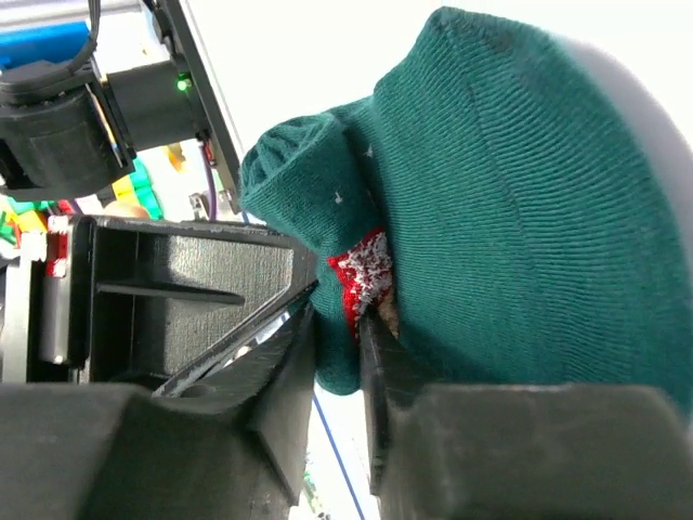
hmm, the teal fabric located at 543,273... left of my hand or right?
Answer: Right for the teal fabric located at 543,273.
